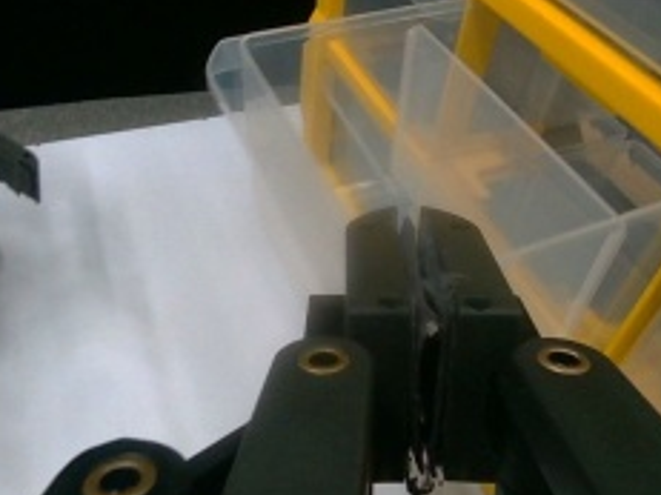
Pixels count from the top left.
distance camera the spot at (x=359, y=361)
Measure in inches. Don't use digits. three inches
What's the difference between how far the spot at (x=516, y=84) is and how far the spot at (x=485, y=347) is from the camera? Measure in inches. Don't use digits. seven inches
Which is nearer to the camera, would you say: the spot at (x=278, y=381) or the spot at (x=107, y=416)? the spot at (x=278, y=381)
